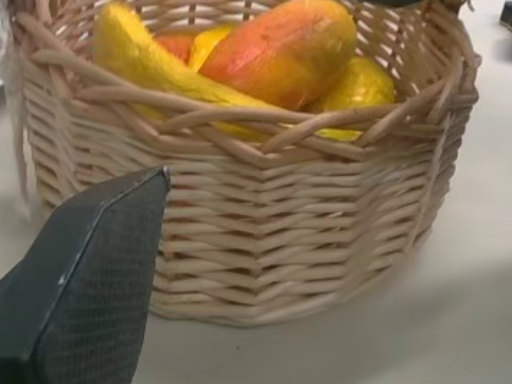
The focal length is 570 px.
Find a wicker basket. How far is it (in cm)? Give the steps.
Position in the image: (292, 220)
Opposite edges: (24, 121), (463, 133)
Size in pixels = sqrt((463 - 24)^2 + (133 - 121)^2) = 439 px
True size ≈ 16.7 cm
Depth = focal length * true size / size in pixels = 570 * 16.7 / 439 = 21.7 cm
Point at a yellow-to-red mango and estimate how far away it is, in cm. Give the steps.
Position in the image: (286, 55)
Opposite edges: (258, 18), (312, 99)
Size in pixels = sqrt((312 - 258)^2 + (99 - 18)^2) = 97 px
True size ≈ 4.6 cm
Depth = focal length * true size / size in pixels = 570 * 4.6 / 97 = 27.0 cm
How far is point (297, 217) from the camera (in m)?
0.197
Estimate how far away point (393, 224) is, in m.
0.223
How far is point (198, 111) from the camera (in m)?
0.170
